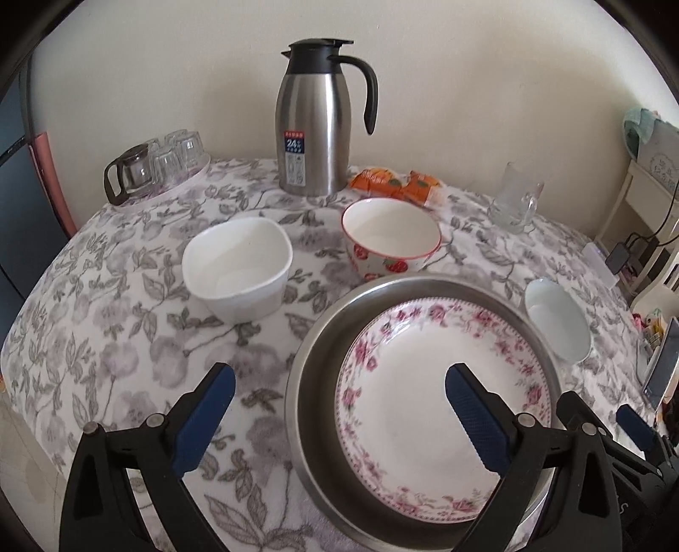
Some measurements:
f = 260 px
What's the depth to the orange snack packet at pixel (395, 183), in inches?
About 16in from the camera.

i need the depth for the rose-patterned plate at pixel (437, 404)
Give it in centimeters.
18cm from the camera.

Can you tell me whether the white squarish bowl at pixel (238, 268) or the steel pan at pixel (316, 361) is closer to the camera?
The steel pan, it seems.

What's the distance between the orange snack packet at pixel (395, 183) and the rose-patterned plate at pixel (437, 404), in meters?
roughly 0.35m

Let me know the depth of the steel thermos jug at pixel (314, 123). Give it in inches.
Estimated at 13in.

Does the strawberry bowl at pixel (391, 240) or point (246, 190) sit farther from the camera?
That's point (246, 190).

